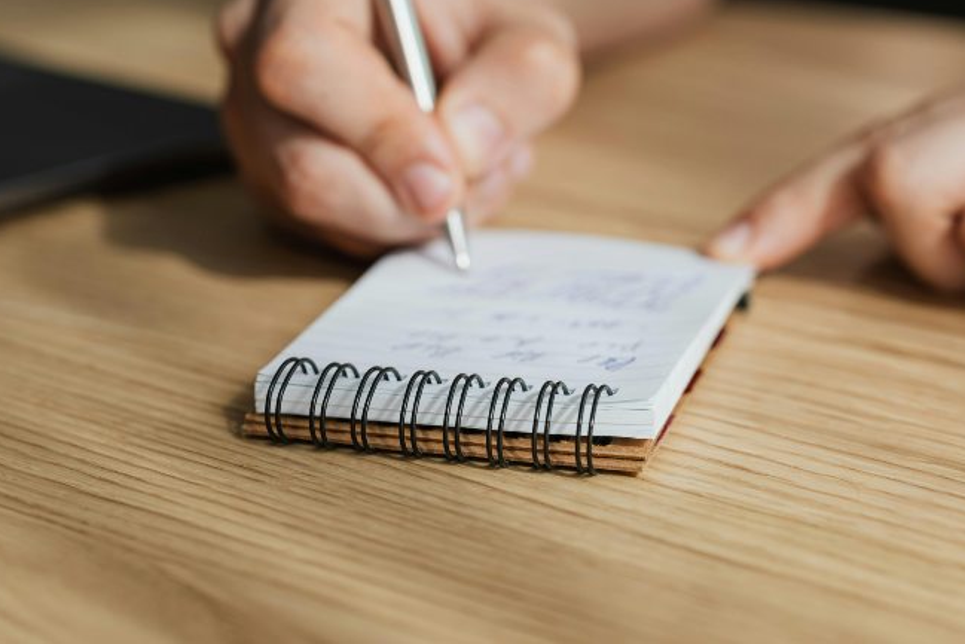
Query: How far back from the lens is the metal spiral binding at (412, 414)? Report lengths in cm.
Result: 38.5 cm
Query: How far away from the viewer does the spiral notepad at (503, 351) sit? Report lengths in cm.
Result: 40.8 cm
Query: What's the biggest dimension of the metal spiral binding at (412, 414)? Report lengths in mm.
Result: 62 mm
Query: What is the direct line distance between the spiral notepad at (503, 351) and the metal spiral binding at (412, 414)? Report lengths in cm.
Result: 3.0 cm
